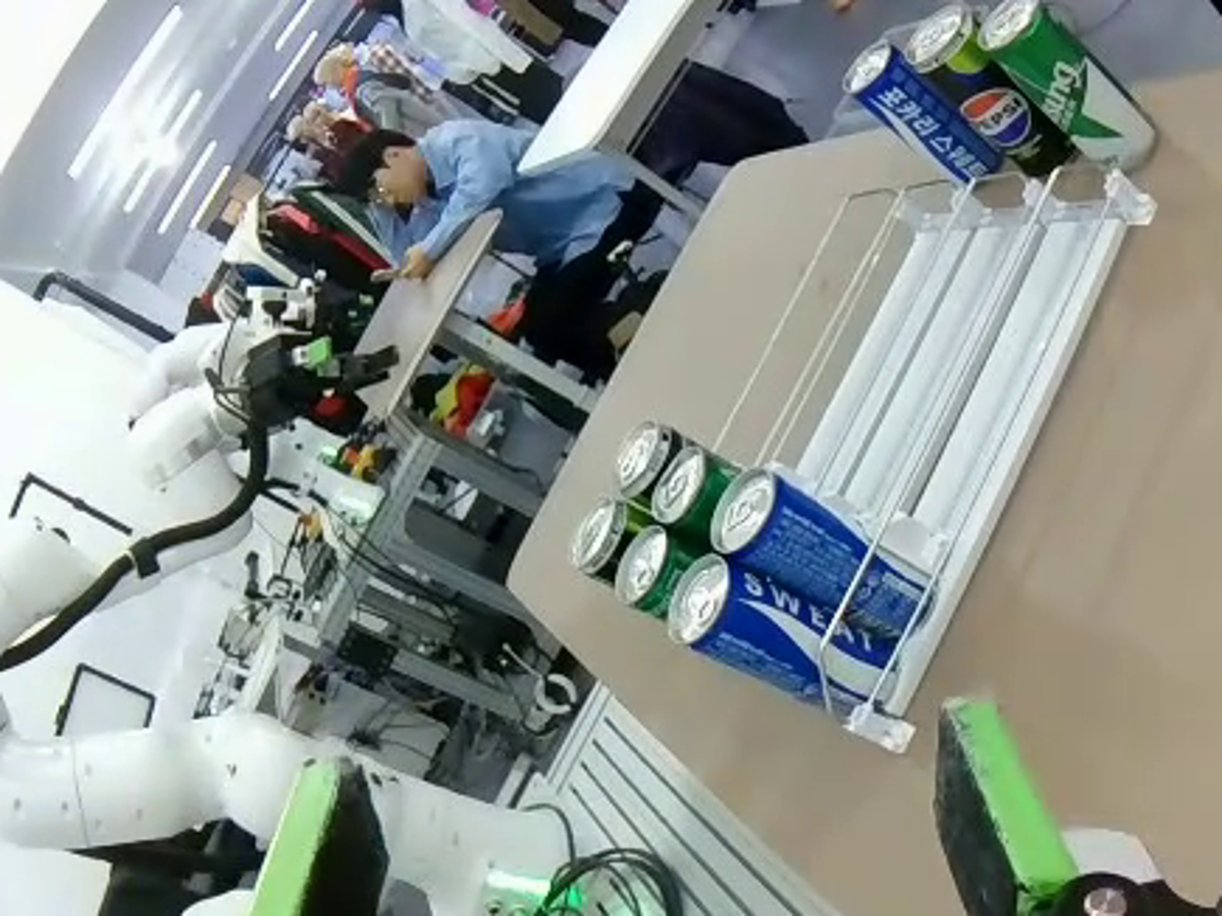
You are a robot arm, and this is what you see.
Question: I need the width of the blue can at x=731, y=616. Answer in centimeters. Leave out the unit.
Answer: 4.9

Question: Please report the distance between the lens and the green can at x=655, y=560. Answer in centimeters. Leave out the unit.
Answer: 60.3

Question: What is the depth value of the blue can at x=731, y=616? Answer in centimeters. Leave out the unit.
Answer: 53.2

